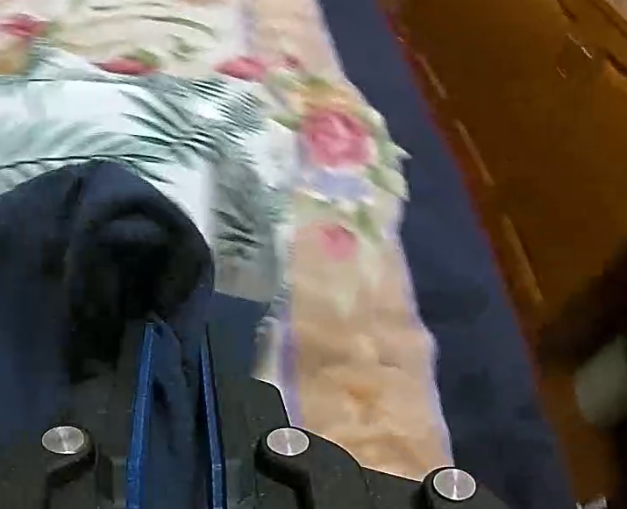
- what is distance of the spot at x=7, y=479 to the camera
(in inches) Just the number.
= 2.6
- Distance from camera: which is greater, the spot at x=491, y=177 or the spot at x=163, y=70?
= spot at x=491, y=177
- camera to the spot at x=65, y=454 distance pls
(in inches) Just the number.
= 2.9
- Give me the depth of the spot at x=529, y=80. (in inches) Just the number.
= 51.3
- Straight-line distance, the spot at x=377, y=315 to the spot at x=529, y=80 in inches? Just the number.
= 41.1
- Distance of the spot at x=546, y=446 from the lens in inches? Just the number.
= 18.7
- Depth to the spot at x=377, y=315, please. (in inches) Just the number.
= 21.2
